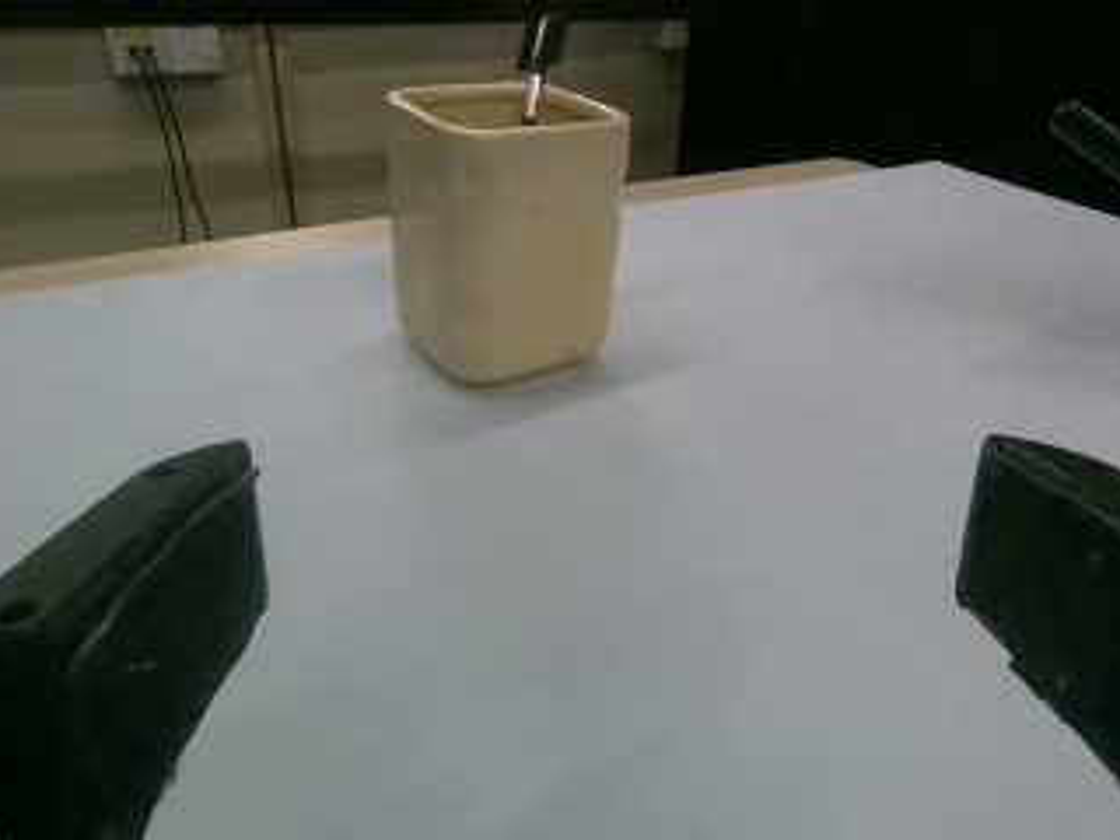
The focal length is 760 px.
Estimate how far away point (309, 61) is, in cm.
139.2
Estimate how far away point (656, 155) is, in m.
1.93
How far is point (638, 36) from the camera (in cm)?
172.5
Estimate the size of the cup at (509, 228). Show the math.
Actual span ≈ 13.5 cm
Opposite edges: (509, 85), (509, 379)
Span in the image = 379 - 85 = 294 px
